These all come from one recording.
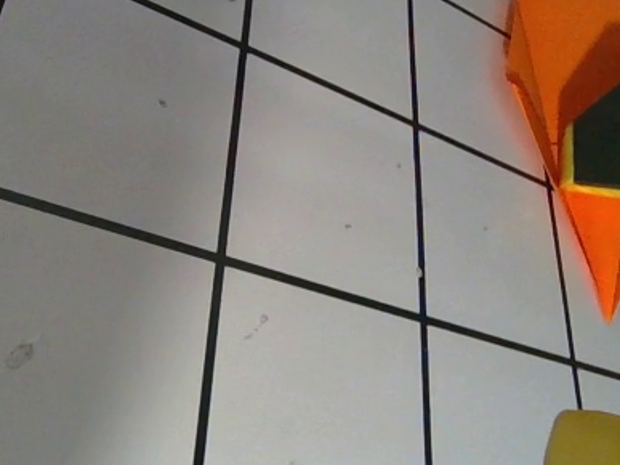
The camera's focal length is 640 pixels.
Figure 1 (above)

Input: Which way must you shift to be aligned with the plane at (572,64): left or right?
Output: Right
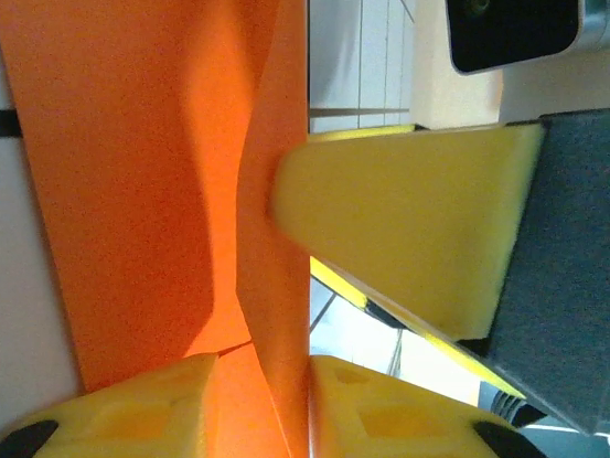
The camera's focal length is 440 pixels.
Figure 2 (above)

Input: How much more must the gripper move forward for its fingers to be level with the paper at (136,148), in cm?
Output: 1.3 centimetres
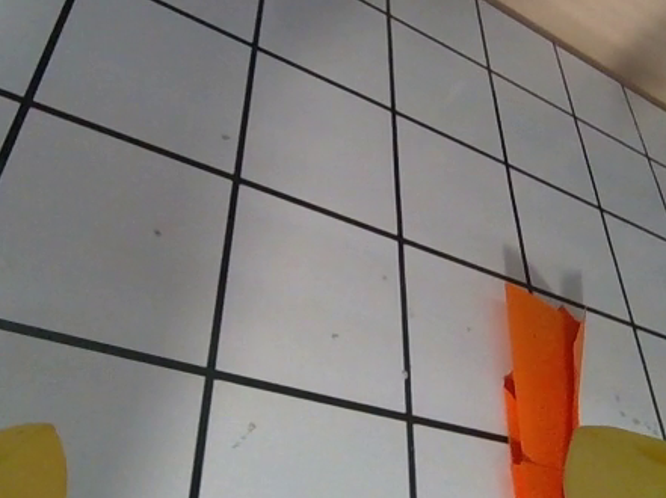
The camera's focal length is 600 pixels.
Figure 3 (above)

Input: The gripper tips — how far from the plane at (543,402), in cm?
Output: 26.3 centimetres
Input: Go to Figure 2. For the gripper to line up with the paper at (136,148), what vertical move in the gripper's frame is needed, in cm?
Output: 4.6 centimetres up
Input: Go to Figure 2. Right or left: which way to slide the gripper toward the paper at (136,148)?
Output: Left
